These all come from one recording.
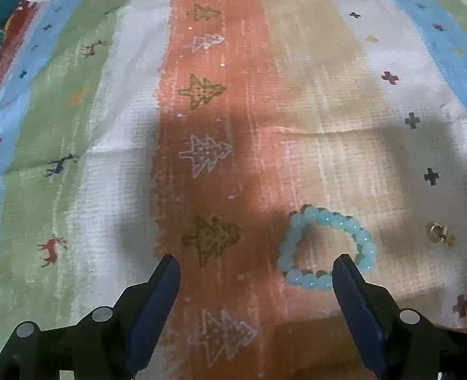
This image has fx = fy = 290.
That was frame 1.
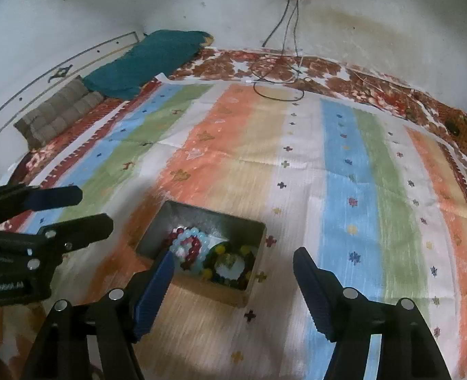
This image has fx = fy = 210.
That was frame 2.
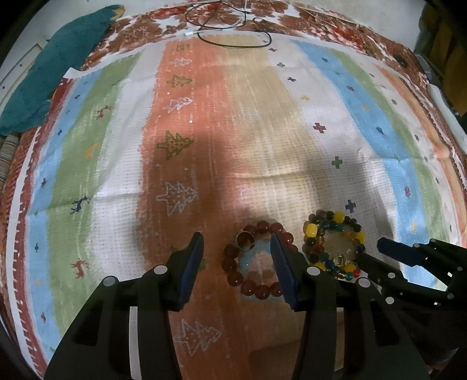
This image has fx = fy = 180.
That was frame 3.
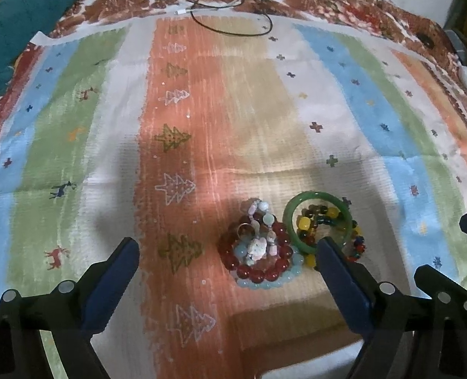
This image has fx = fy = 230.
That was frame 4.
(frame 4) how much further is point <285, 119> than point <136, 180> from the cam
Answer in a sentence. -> From the viewpoint, point <285, 119> is farther than point <136, 180> by approximately 64 mm.
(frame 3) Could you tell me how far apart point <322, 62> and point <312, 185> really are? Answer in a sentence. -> Point <322, 62> and point <312, 185> are 334 mm apart.
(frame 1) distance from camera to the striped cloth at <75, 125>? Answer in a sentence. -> The distance between the lens and the striped cloth at <75, 125> is 244 mm.
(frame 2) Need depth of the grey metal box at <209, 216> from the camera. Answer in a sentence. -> The z-distance from the camera to the grey metal box at <209, 216> is 269 mm.
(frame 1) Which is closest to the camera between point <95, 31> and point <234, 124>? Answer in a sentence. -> In the comparison between point <95, 31> and point <234, 124>, the closer to the camera is point <234, 124>.
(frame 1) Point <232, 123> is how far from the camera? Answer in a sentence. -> The picture puts point <232, 123> at a depth of 230 mm.
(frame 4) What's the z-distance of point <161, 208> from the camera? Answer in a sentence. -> The camera's distance to point <161, 208> comes out to 221 mm.
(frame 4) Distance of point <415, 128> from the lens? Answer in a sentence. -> Seen from the camera, point <415, 128> lies at a depth of 335 mm.
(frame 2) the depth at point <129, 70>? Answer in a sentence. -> The camera's distance to point <129, 70> comes out to 708 mm.
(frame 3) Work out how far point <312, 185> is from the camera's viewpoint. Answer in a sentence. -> The picture puts point <312, 185> at a depth of 184 mm.
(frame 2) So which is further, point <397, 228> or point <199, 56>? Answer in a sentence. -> Of point <397, 228> and point <199, 56>, the more distant from the viewpoint is point <199, 56>.
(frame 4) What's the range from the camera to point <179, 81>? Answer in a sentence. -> Looking through the camera, point <179, 81> is about 302 mm away.
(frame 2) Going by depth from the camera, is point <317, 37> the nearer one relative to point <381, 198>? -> no
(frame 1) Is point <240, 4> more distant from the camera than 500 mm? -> no
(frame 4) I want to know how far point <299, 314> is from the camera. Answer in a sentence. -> Point <299, 314> appears at a camera distance of 193 mm.
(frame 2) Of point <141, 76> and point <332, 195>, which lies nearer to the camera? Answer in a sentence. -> Of point <141, 76> and point <332, 195>, nearest the camera position is point <332, 195>.
